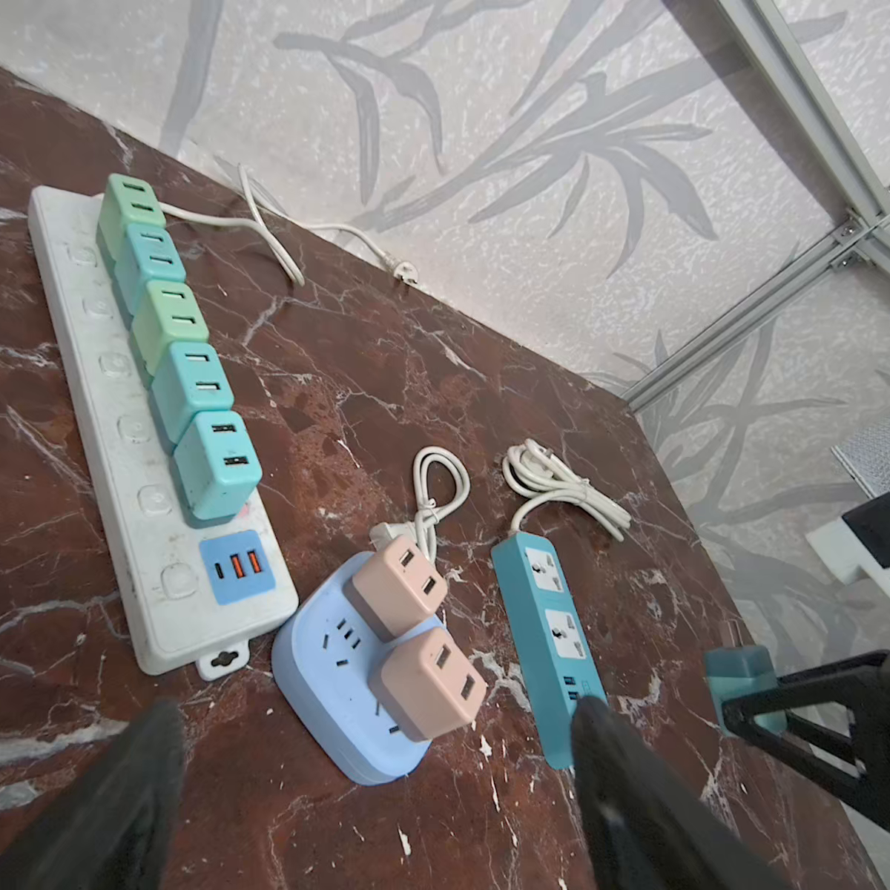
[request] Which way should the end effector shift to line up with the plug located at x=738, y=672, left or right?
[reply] Right, I think.
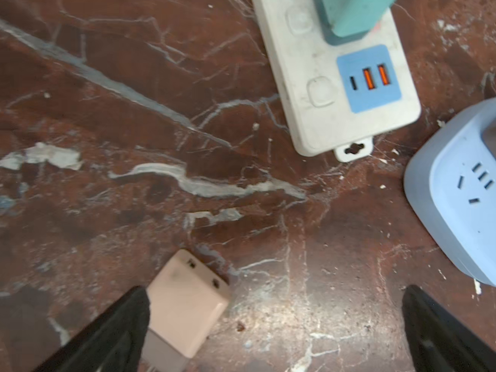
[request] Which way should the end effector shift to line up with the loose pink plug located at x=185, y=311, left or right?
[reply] Left, I think.
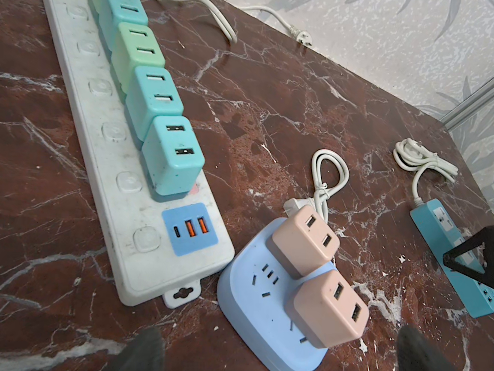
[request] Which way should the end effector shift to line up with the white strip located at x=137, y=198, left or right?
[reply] Left, I think.
